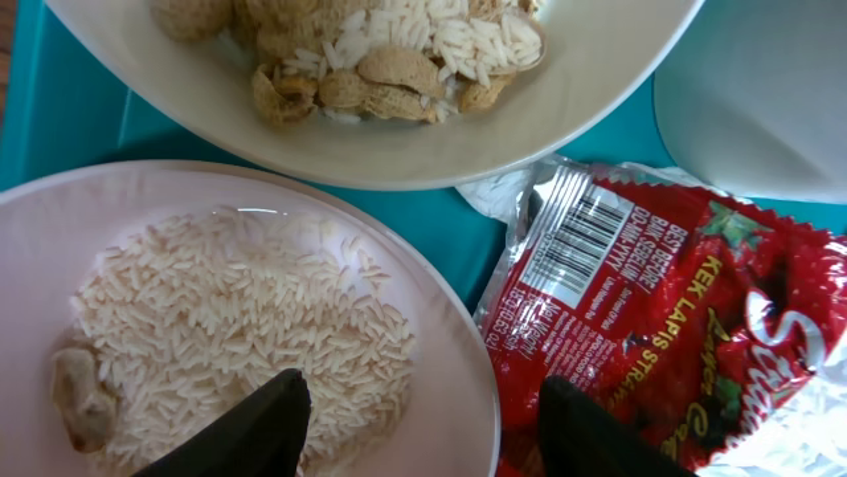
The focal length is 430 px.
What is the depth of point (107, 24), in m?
0.067
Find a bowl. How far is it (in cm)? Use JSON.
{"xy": [69, 213], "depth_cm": 8.4}
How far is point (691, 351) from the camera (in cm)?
10.0
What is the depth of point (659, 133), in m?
0.128
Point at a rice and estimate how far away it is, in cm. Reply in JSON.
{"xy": [199, 322], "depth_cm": 11.5}
